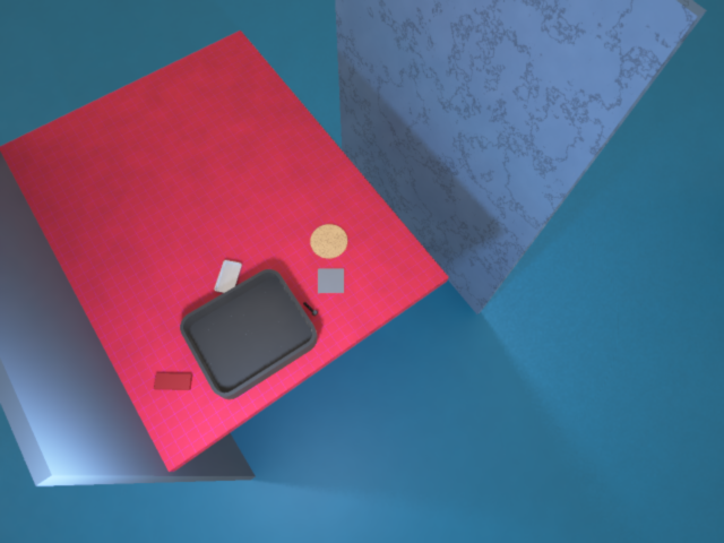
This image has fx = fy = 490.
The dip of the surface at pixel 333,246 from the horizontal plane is 0 deg.
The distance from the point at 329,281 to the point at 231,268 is 229 mm.
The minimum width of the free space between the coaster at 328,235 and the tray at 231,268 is 165 mm.
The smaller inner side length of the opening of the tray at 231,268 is 38 mm.
